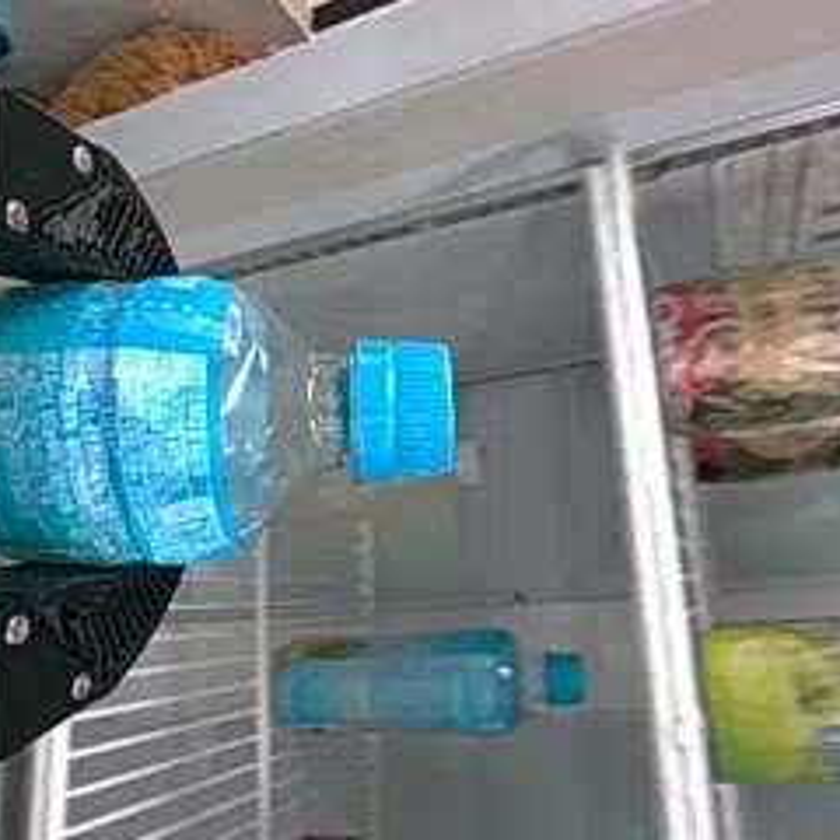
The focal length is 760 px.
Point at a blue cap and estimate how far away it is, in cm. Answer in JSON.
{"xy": [404, 414], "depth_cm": 17.2}
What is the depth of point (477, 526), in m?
0.660
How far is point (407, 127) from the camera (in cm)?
30.6
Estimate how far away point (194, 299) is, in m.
0.157
